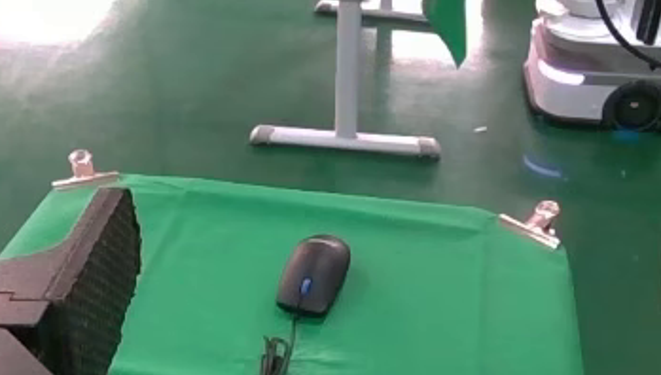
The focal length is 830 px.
* **camera-to-mouse near (315,273) distance:** 80 cm.
* **depth reading for the point at (188,144):** 246 cm.
* **the point at (21,211) distance from viewpoint:** 221 cm.
* **farthest of the point at (0,135) and the point at (406,245):** The point at (0,135).
* **nearest to cam (the point at (213,273)|the point at (442,137)):** The point at (213,273).
